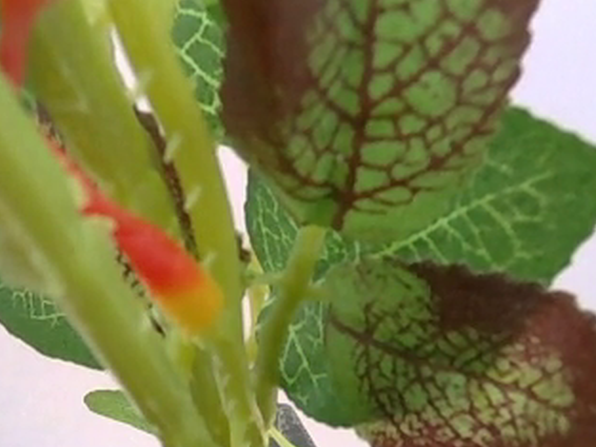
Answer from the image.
Tell me the distance between the camera and the spot at pixel (425, 42). Measure in centimeters.
7.5 cm
the depth at the spot at pixel (406, 90), in centimeters?
7.8 cm
What is the true 3D distance from the spot at pixel (79, 103) to the spot at pixel (107, 286), in centimeters?
1.6 cm
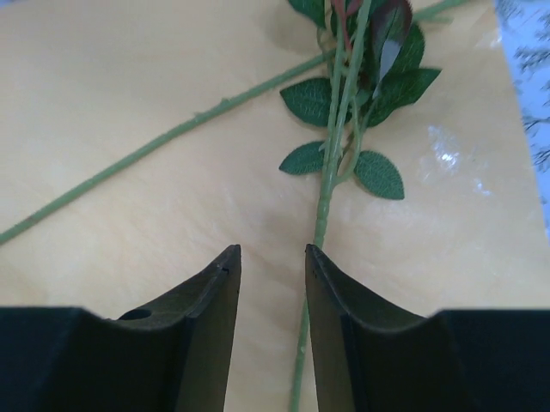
Tell me the distance between the camera and the spot at pixel (460, 265). Measure in centimeters.
18.3 cm
the depth at the spot at pixel (272, 287), in centimeters?
19.5 cm
What is the true 3D distance from the spot at pixel (484, 170) to the spot at pixel (34, 98), in centimeters?
27.1 cm
